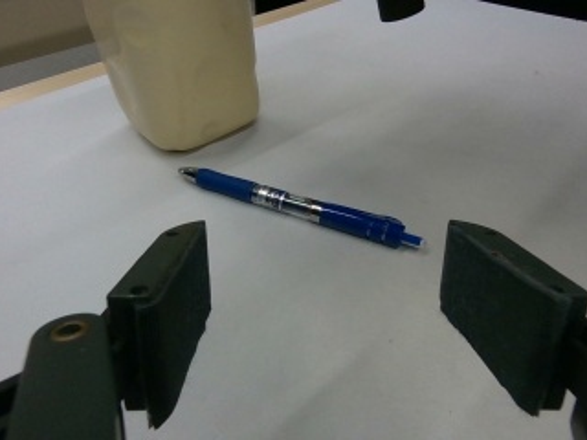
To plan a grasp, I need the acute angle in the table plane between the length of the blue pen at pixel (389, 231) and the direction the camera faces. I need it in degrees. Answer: 62
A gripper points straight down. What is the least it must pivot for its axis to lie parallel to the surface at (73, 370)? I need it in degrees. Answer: 68
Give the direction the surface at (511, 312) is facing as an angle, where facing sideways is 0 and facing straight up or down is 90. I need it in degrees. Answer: 6
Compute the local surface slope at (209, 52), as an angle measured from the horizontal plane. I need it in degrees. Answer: 87
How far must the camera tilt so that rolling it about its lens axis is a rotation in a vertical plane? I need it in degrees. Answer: 43
